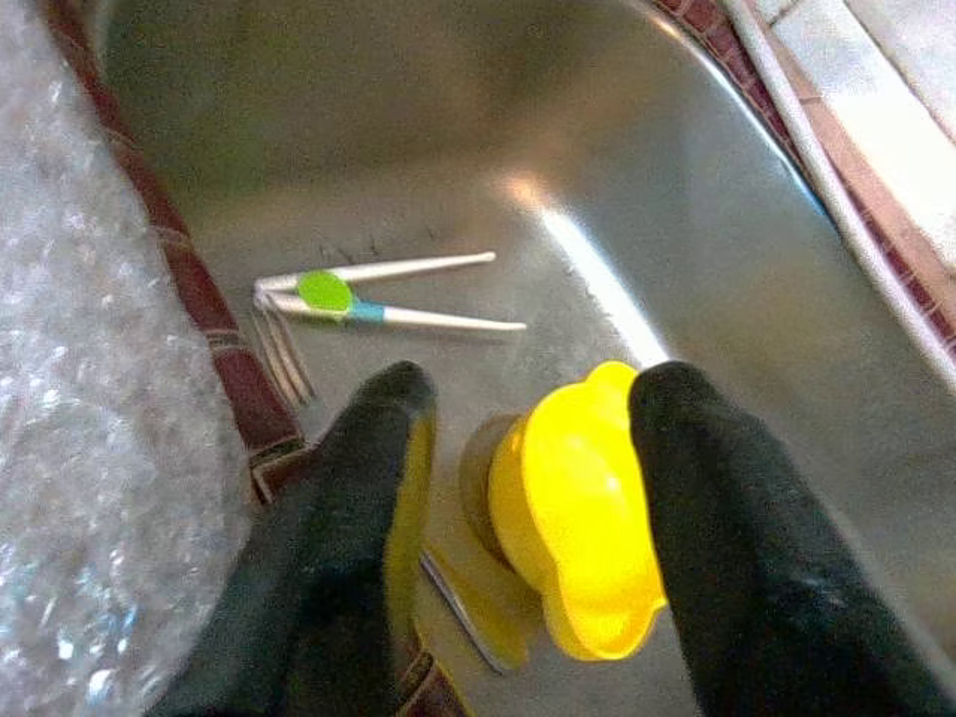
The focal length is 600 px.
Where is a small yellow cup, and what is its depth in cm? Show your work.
Position in the image: (565, 486)
Edge pixels: (556, 390), (591, 659)
Apparent size = √((591 - 556)² + (659 - 390)²) = 271 px
Actual size ≈ 11.9 cm
Distance from the camera = focal length · actual size / apparent size = 600 · 11.9 / 271 = 26.3 cm
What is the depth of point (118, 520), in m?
0.077
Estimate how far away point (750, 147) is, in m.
0.321
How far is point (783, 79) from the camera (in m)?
0.307
